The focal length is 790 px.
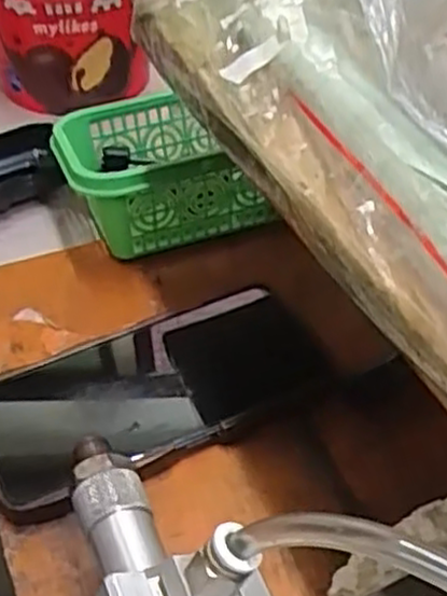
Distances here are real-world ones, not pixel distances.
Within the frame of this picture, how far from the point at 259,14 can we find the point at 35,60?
0.833ft

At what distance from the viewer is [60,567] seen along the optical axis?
308 mm

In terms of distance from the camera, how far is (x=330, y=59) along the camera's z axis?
293 mm

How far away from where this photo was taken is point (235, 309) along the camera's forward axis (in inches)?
21.70

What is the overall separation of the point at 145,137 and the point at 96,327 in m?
0.139

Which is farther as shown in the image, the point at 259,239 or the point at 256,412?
the point at 259,239

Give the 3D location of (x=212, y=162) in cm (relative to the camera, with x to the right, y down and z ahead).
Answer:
(-0.6, -6.8, 41.6)

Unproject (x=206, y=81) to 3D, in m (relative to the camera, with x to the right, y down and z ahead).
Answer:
(-0.007, -0.083, 0.322)

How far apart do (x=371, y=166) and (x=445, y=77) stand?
0.187 ft

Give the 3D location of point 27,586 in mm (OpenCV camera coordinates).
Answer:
(-79, 116, 304)

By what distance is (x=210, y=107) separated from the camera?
31.5 cm

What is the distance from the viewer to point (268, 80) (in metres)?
0.308

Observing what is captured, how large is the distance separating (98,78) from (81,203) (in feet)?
0.351

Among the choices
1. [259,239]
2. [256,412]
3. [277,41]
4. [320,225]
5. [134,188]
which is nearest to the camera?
[320,225]

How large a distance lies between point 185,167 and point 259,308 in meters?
0.166

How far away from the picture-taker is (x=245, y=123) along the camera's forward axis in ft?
0.977

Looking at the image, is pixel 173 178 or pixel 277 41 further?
pixel 173 178

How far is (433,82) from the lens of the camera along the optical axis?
0.286m

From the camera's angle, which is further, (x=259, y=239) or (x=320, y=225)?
(x=259, y=239)

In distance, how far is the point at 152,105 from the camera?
1.577 feet

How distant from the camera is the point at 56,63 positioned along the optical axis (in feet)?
1.766

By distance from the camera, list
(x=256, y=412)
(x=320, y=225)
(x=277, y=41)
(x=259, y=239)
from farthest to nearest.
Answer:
(x=259, y=239), (x=256, y=412), (x=277, y=41), (x=320, y=225)

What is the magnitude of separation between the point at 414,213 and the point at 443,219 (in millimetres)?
11
